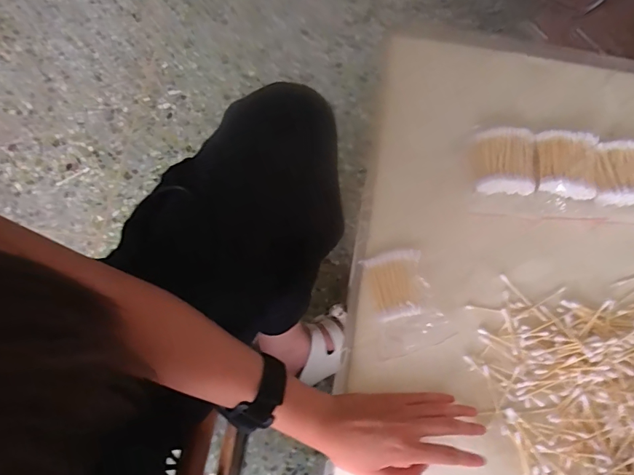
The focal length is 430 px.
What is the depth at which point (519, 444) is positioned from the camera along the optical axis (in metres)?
0.40

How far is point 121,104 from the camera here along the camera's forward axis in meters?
1.00

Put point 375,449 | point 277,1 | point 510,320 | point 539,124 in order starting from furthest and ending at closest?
1. point 277,1
2. point 539,124
3. point 510,320
4. point 375,449

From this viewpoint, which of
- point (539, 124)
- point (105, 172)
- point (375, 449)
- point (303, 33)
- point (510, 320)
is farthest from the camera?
point (303, 33)

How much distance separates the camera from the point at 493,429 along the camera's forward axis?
404mm

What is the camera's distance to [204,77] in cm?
104.1

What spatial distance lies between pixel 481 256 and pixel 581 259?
0.366ft

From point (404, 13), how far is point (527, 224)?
824 millimetres

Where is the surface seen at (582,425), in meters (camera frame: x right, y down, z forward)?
(0.261, 0.184, 0.399)

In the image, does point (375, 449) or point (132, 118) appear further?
point (132, 118)

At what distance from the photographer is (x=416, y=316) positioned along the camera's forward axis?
0.43m

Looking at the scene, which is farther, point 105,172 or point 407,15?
point 407,15

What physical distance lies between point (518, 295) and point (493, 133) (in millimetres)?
184

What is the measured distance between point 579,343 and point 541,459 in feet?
0.39

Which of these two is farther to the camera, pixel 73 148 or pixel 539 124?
pixel 73 148

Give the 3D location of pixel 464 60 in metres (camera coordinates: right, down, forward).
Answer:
(0.178, -0.211, 0.522)

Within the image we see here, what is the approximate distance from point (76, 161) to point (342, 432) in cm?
85.2

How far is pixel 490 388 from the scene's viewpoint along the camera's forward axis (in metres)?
0.42

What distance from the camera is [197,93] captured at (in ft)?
3.35

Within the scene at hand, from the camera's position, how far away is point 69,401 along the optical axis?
464mm

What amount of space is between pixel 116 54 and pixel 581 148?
1002 mm

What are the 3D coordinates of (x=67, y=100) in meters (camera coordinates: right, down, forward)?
(-0.552, -0.301, 1.008)

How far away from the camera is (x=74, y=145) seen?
0.96 meters
